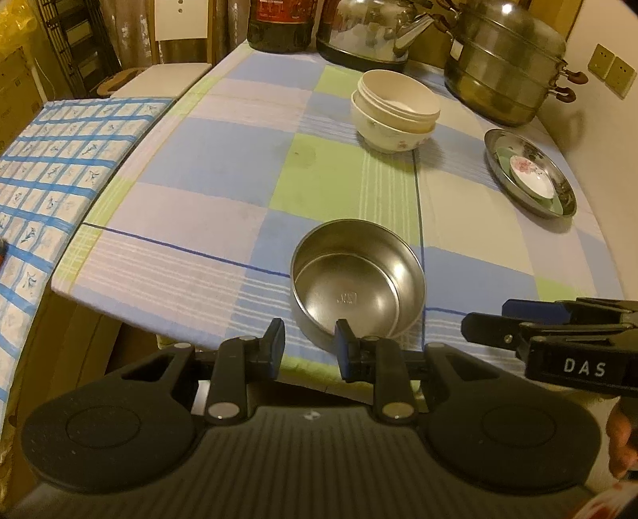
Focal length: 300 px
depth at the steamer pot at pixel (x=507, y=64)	16.2 inches
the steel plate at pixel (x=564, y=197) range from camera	15.3 inches
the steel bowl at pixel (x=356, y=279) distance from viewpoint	11.1 inches
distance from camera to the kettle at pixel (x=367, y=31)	19.3 inches
